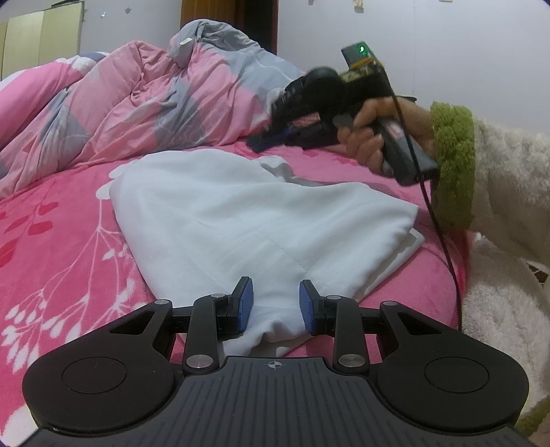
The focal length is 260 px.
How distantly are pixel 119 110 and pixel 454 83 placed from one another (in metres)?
1.439

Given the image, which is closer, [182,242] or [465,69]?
[182,242]

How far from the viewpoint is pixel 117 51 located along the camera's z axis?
1.667 ft

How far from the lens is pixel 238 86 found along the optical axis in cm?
62.4

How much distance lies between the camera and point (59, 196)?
0.330 metres

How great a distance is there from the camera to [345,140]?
0.255 m

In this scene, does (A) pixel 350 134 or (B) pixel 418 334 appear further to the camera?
(A) pixel 350 134

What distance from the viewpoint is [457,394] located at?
0.040 meters

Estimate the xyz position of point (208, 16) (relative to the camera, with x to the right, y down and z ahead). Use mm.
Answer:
(-647, -1985, 1764)

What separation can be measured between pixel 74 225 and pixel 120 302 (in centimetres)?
18.4

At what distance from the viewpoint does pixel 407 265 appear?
0.618 ft

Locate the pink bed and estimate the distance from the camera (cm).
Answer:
(58, 248), 19.7 cm

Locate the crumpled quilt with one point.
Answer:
(144, 103)

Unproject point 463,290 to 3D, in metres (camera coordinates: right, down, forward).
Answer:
(0.170, 0.058, 0.184)

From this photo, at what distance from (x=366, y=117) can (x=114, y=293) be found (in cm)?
26.3

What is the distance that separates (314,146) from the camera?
321 millimetres

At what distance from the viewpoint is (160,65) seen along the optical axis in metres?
0.604

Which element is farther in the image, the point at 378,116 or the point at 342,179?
the point at 342,179

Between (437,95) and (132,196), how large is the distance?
1.433 metres

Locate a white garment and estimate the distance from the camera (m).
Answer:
(241,220), 0.190 m
